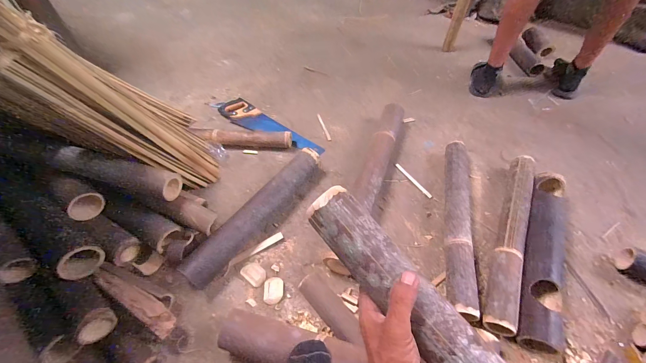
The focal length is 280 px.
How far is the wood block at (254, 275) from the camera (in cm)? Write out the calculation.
Edge pixels: (244, 265), (263, 283)
Real span ≈ 6.6 cm
Span in the image = √((263 - 244)² + (283 - 265)²) = 26 px
Depth = focal length × real span / span in the image = 280 × 6.6 / 26 = 71.1 cm
